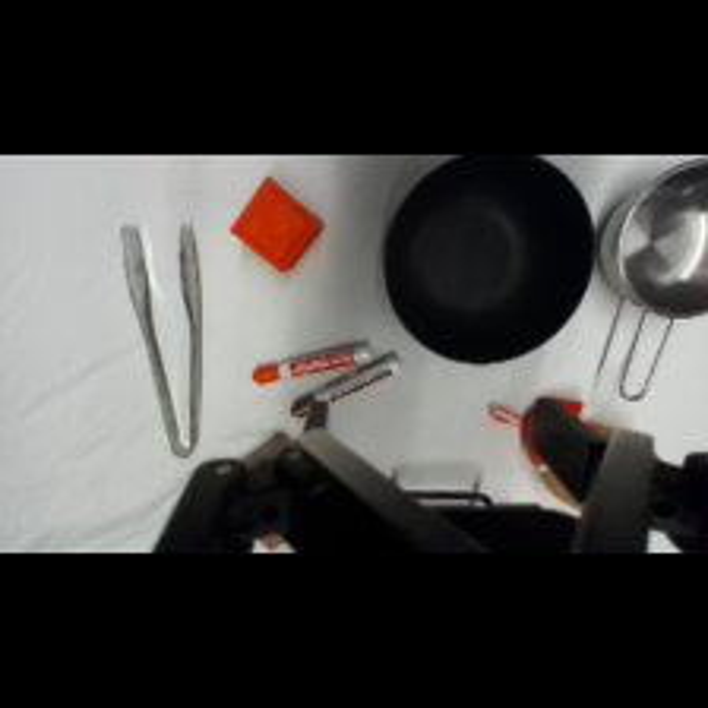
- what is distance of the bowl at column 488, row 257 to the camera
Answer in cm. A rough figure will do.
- 38 centimeters.
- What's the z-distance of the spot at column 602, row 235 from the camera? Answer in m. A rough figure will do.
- 0.37 meters.
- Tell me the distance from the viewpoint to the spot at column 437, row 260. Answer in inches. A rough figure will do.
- 15 inches.
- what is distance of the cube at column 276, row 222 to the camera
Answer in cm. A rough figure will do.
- 32 centimeters.
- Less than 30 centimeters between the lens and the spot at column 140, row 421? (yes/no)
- No.
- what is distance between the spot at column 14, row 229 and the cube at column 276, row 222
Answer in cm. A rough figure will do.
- 26 centimeters.
